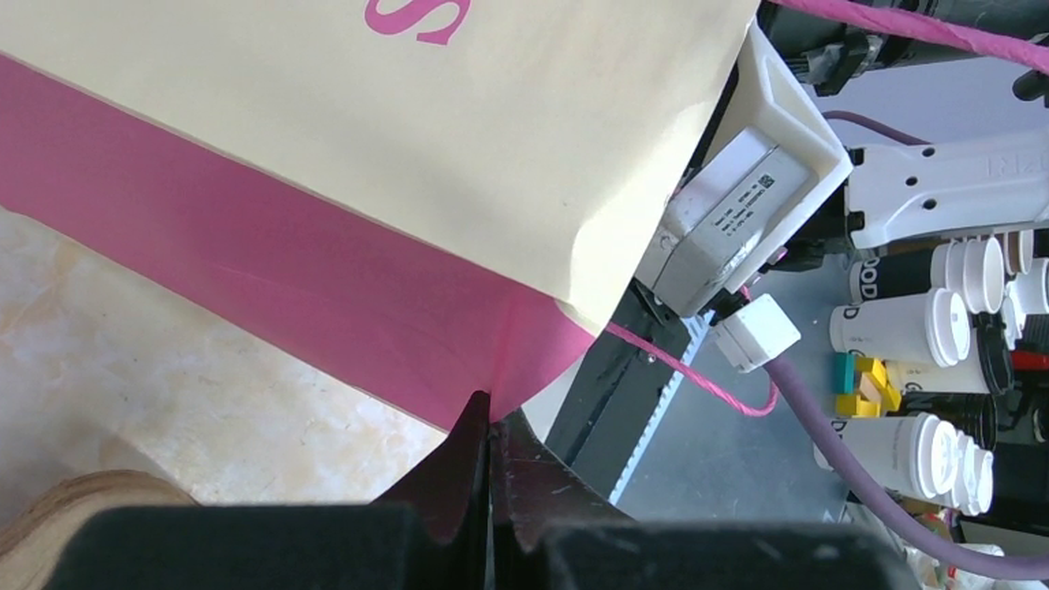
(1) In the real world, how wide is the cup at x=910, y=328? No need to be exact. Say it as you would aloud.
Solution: Three inches
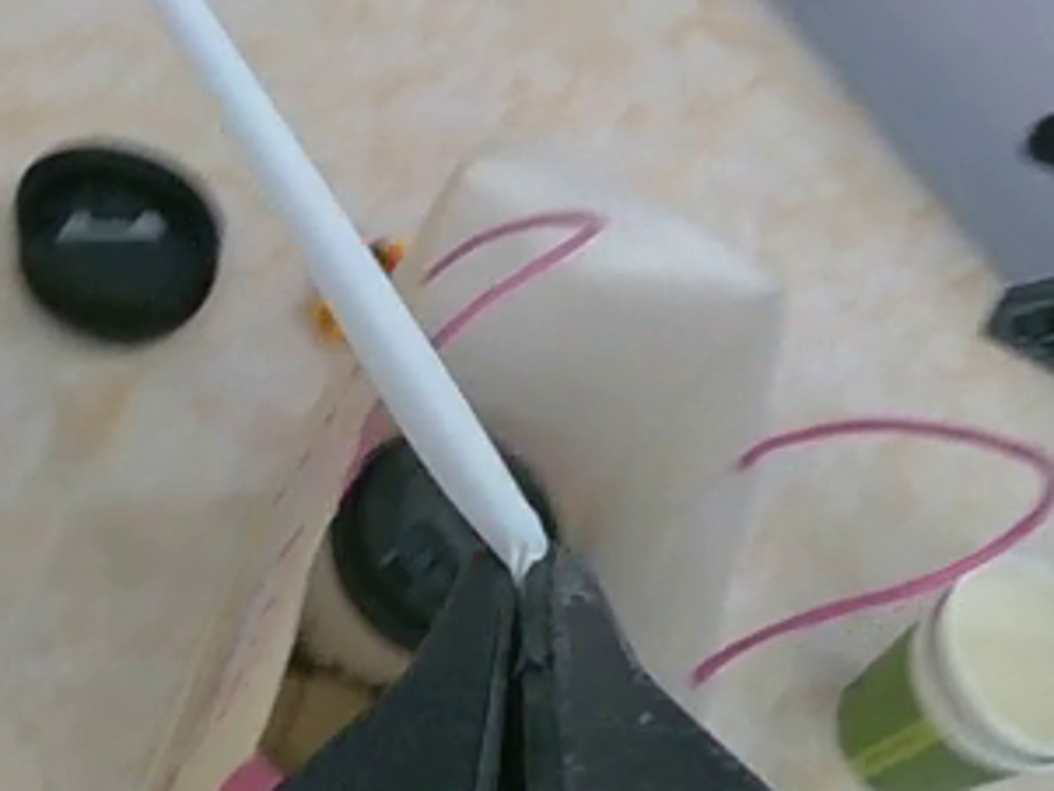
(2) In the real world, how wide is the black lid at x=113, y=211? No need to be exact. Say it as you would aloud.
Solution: Four inches
